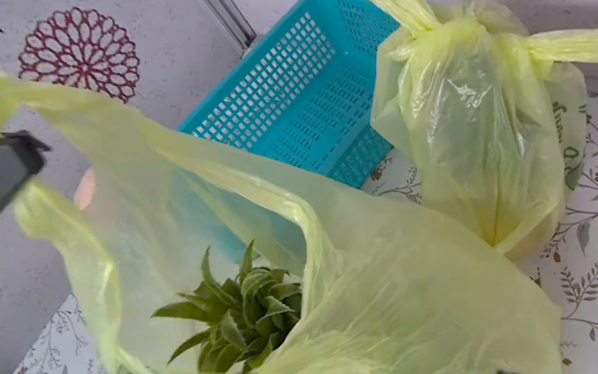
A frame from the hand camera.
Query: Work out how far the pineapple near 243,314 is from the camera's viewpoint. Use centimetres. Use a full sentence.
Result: The camera is separated from the pineapple near 243,314 by 35 centimetres.
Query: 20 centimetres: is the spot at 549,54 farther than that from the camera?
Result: Yes
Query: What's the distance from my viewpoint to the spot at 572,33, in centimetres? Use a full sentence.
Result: Relative to the camera, the spot at 572,33 sits at a depth of 29 centimetres.
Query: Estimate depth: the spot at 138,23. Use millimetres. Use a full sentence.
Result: From where the picture was taken, the spot at 138,23 is about 810 millimetres away.
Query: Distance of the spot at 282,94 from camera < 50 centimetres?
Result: No
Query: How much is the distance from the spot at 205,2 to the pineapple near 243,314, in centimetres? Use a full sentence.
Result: Taking depth into account, the spot at 205,2 and the pineapple near 243,314 are 67 centimetres apart.
